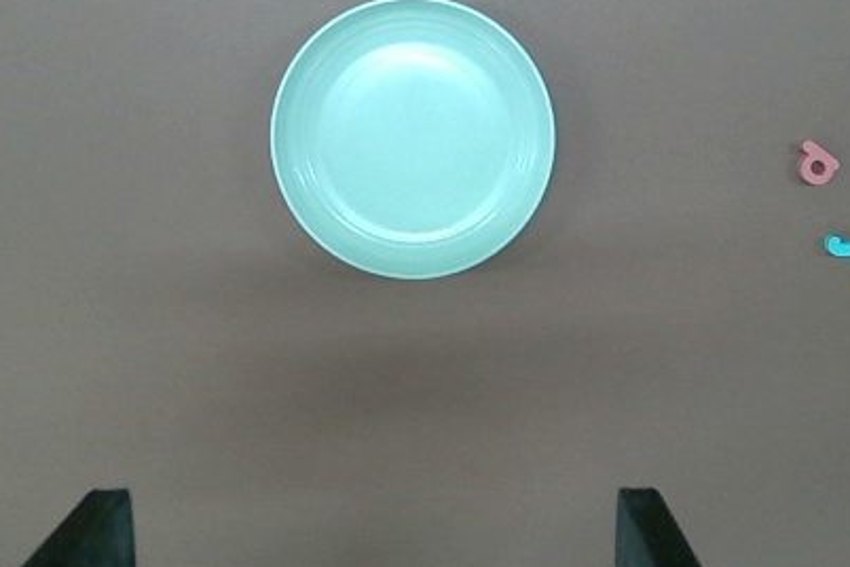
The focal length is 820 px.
<question>Depth of the plate at pixel (x=411, y=113) from the viewer (meters)? A rough figure will do. Answer in JSON.</question>
<answer>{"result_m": 0.59}</answer>
<question>Ignore everything else; how wide is the plate at pixel (x=411, y=113) (meters)? A rough figure will do. Answer in JSON.</question>
<answer>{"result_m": 0.20}</answer>
